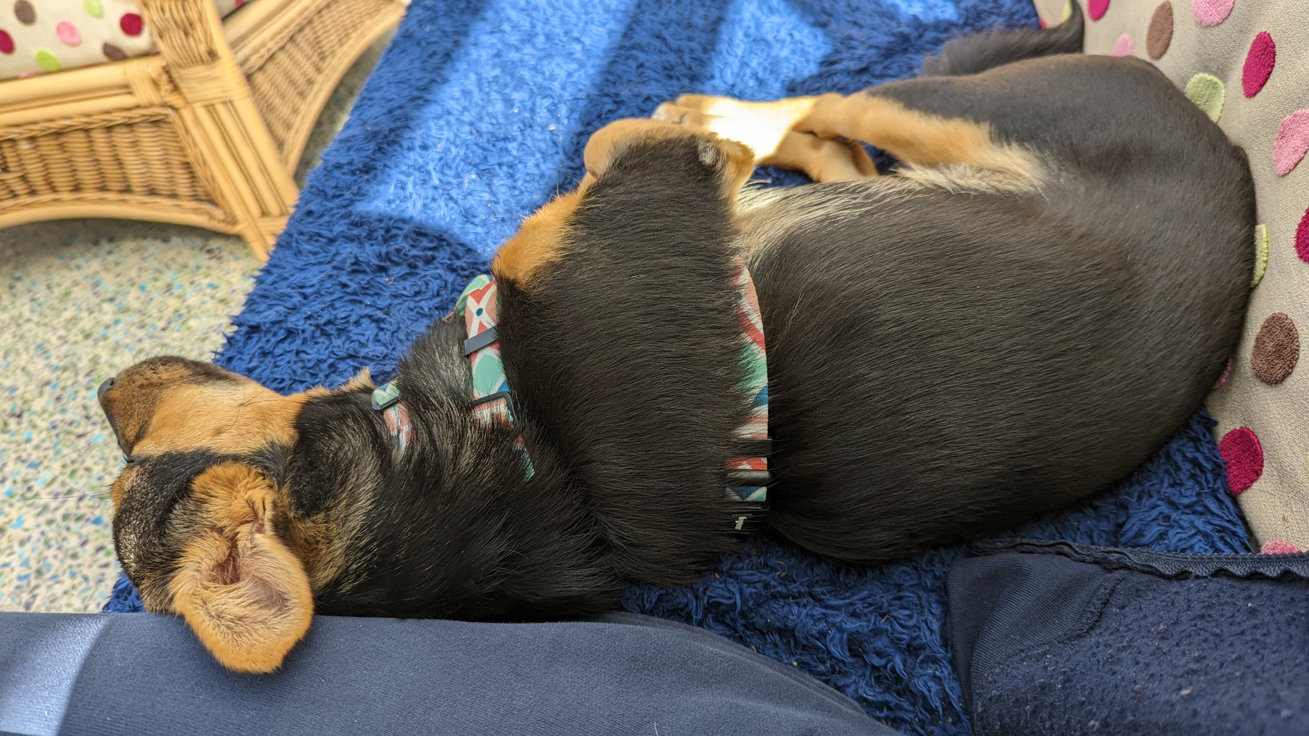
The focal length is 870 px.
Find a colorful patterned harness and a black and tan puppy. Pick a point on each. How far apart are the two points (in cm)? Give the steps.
Colorful patterned harness: pixel (503, 397), depth ≈ 39.1 cm
Black and tan puppy: pixel (635, 359), depth ≈ 39.2 cm
Difference across the image ≈ 6.2 cm
Depth difference = 39.2 − 39.1 = 0.1 cm
Straight-line distance = √(difference across the image² + depth difference²) = √(6.2² + 0.1²) = 6.2 cm
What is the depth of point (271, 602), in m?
0.315
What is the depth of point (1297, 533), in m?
0.368
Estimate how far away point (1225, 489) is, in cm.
41.3
